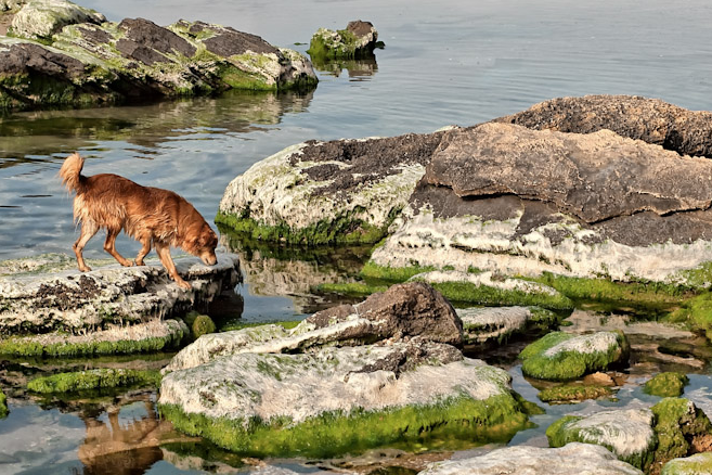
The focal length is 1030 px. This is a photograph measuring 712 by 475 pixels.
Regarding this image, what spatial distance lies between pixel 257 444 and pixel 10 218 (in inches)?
366

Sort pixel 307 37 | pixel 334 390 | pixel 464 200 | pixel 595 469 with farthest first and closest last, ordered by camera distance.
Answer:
pixel 307 37
pixel 464 200
pixel 334 390
pixel 595 469

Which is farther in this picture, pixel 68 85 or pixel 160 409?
pixel 68 85

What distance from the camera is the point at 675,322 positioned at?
1387 cm

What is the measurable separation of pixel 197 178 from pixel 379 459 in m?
11.5

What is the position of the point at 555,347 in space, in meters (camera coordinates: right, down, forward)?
(2.39, 1.32, 12.35)

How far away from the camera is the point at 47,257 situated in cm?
1468

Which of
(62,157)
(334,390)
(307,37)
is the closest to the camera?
(334,390)

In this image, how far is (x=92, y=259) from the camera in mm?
14869

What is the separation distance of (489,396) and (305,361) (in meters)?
2.06

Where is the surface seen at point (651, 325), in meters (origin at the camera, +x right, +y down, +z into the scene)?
(3.99, 1.19, 13.87)

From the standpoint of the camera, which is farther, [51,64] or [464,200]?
[51,64]

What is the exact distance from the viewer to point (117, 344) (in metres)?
12.9

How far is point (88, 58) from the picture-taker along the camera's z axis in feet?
91.3

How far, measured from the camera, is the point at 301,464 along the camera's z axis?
1023 centimetres

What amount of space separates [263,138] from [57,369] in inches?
487

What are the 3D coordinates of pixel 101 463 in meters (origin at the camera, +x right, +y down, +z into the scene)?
(-2.54, 2.25, 10.27)

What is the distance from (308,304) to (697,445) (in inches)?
248

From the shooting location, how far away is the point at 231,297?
1512 cm

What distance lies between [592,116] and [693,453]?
27.5 ft

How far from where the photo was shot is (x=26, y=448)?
34.6ft

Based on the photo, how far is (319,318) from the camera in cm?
1242

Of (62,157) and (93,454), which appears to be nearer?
(93,454)
